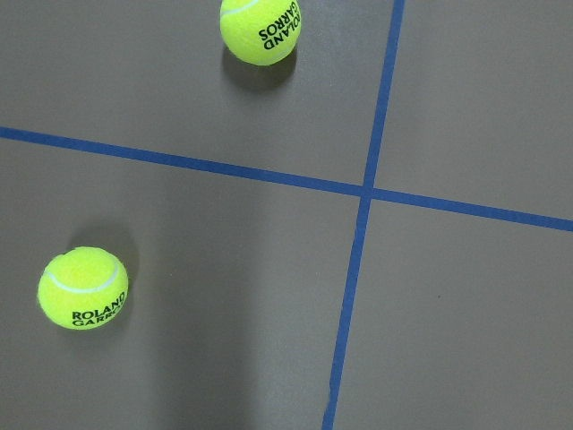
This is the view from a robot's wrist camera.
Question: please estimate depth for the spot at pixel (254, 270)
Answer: 0.384 metres.

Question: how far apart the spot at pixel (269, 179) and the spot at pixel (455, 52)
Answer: 0.210 metres.

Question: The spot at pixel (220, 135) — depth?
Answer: 0.384 metres.

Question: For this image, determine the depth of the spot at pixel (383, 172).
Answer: 0.384 metres.

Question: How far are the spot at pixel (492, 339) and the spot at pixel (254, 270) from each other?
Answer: 0.231 metres.

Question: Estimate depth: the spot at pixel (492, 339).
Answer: 0.384 metres.

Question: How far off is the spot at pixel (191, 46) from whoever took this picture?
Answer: 0.384 metres.

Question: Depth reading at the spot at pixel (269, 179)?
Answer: 0.383 metres.

